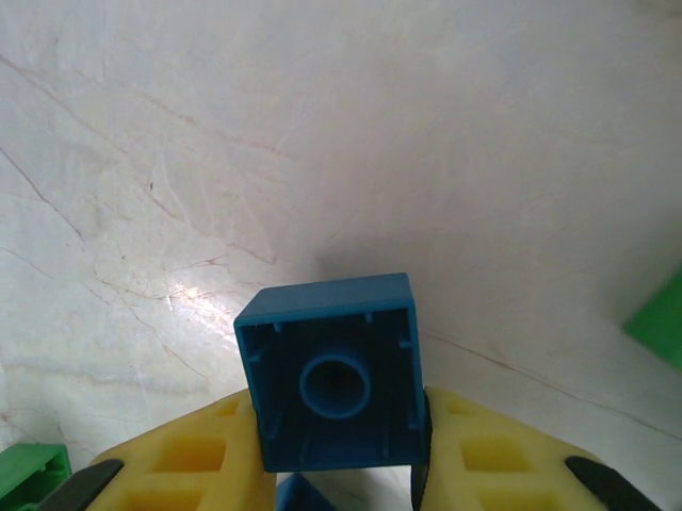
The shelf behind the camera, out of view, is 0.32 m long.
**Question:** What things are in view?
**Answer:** A blue block held between yellow gripper fingers, parts of two green blocks and another blue piece, all above a pale marbled surface.

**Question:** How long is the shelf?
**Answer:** 0.32 m

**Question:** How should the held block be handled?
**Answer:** Grip it gently by opposite sides.

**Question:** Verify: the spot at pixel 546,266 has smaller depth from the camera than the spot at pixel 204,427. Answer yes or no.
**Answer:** no

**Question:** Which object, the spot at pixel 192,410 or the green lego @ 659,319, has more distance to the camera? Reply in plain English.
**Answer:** The more distant is the spot at pixel 192,410.

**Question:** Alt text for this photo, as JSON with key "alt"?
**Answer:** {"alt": "Yellow gripper fingers holding a hollow blue block over a pale marbled surface"}

